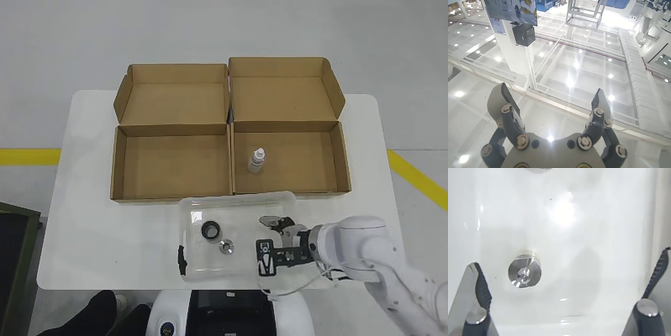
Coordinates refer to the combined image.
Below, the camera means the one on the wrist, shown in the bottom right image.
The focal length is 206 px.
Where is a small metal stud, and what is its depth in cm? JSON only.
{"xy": [523, 272], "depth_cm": 15.8}
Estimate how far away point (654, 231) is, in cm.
20.8
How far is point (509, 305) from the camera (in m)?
0.20
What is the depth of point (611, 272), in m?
0.21
